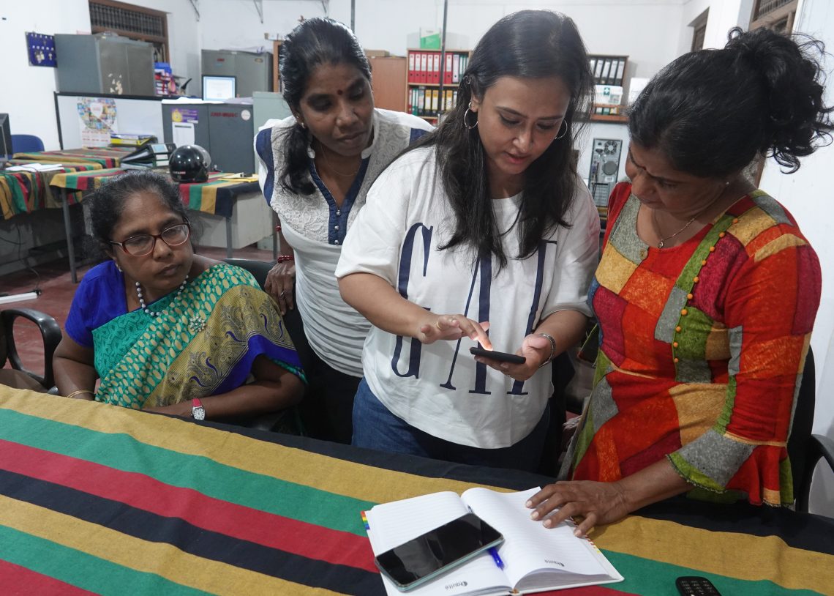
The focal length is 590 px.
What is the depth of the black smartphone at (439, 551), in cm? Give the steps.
Opposite edges: (385, 577), (492, 527)
Actual size parallel to the image plane ≈ 16.7 cm
Size in the image = √((492 − 385)² + (577 − 527)²) = 118 px
Distance = focal length × actual size ÷ size in the image = 590 × 16.7 ÷ 118 = 83.5 cm
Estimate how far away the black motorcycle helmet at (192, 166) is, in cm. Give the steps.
Opposite edges: (168, 163), (211, 163)
Actual size parallel to the image plane ≈ 27.7 cm
Size in the image = 211 − 168 = 43 px
Distance = focal length × actual size ÷ size in the image = 590 × 27.7 ÷ 43 = 380.1 cm
